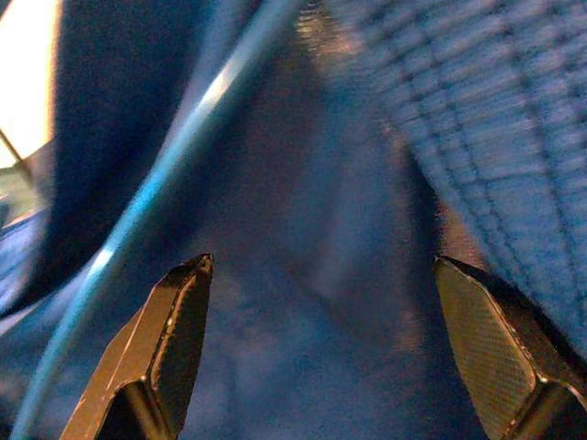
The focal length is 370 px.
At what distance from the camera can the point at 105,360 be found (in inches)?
2.83

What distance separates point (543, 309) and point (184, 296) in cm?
8.5

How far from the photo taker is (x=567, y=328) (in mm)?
88

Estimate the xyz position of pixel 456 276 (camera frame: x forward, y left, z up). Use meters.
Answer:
(0.090, -0.040, -0.016)

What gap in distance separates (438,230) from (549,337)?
3.5cm

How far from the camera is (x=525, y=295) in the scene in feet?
0.301

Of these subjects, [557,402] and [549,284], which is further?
[549,284]

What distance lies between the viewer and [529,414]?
68 millimetres

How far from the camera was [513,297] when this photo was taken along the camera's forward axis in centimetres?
8.1

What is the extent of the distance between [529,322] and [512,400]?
0.62 inches

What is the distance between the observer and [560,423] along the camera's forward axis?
0.066 meters

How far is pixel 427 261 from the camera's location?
0.103 metres

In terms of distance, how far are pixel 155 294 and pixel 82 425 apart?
28mm

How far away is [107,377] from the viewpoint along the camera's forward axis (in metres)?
0.068

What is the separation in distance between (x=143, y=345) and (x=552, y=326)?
0.308 ft

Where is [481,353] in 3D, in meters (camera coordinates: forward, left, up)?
(0.079, -0.041, -0.030)

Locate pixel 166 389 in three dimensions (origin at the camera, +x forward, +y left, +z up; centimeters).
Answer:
(7.0, 2.4, -3.4)

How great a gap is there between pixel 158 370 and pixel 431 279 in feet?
0.242

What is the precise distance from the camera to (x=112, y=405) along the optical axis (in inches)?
2.49
